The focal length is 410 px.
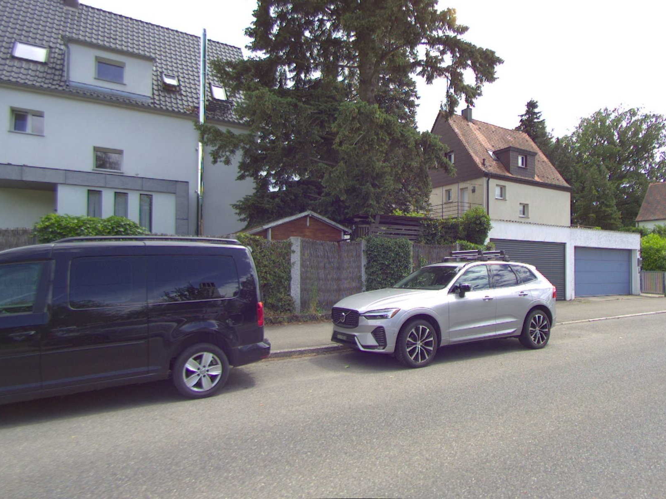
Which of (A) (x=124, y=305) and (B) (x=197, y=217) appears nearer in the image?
(A) (x=124, y=305)

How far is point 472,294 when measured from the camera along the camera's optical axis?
6.86 meters

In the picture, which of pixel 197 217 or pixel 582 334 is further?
pixel 197 217

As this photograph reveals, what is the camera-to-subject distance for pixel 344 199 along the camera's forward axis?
14.6 metres

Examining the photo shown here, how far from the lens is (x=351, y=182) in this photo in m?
13.1

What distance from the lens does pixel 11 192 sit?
46.6ft

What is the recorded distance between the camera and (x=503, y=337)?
27.9 feet

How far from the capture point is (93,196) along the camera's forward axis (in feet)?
45.2

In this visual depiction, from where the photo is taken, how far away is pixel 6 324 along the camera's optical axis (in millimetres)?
4196

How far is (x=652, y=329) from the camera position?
9.00 m

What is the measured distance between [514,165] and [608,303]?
14218 millimetres

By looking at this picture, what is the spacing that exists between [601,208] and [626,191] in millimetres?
22971

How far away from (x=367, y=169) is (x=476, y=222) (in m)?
4.49

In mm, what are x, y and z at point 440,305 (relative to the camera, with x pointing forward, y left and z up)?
(6463, -1726, -861)

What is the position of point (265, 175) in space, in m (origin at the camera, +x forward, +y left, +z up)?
(15.56, 2.50, 2.66)

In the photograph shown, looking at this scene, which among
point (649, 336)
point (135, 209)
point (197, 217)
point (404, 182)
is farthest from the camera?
point (404, 182)

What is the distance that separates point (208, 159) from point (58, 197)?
4.54 meters

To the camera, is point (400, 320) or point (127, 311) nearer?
point (127, 311)

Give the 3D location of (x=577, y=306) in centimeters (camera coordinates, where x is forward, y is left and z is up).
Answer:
(1339, -833, -187)

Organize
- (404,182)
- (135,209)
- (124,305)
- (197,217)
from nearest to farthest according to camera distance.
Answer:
1. (124,305)
2. (135,209)
3. (197,217)
4. (404,182)

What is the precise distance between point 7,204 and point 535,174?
28.3 metres

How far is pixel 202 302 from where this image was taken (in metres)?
5.04

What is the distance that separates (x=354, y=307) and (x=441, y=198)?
23.0 metres
